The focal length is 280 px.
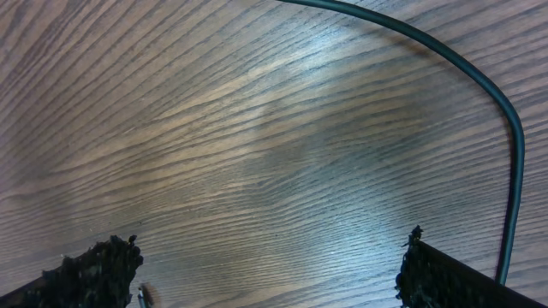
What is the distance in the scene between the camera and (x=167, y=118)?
8.12 inches

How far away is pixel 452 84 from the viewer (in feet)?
0.494

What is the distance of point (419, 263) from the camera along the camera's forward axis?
0.086m

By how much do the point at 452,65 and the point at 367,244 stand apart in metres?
0.124

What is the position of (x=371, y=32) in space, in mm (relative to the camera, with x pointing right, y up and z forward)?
(55, 66, 153)

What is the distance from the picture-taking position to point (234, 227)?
0.726 feet

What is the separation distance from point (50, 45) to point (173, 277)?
221 millimetres

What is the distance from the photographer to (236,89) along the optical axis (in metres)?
0.185

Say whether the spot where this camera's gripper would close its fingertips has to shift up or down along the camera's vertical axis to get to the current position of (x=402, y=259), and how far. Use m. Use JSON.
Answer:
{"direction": "down", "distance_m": 0.039}

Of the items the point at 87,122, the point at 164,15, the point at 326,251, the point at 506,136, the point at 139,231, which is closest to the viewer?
the point at 506,136

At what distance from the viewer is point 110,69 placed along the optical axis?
0.676 ft

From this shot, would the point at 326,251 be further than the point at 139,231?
No

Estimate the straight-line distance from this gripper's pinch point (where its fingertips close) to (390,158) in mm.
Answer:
111

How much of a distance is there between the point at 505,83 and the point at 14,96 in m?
0.361

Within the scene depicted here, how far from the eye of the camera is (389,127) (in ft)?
0.546

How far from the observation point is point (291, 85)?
17.4 centimetres

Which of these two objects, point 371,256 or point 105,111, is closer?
point 371,256

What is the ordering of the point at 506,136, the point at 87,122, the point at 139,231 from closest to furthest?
the point at 506,136, the point at 87,122, the point at 139,231

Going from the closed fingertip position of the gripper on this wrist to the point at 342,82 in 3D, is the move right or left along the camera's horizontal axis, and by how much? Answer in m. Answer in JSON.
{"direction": "right", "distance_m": 0.043}

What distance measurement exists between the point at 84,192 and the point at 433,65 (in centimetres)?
29.5

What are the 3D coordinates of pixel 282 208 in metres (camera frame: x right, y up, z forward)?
(0.008, -0.041, 0.204)

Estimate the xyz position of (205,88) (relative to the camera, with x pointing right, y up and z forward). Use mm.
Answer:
(-46, 44, 191)

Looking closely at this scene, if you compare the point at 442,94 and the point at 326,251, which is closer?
the point at 442,94

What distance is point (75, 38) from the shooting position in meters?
0.206

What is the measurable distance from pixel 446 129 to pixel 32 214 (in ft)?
1.251

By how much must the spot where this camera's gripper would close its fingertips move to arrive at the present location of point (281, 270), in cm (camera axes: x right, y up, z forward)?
(0.8, -6.0, 12.8)
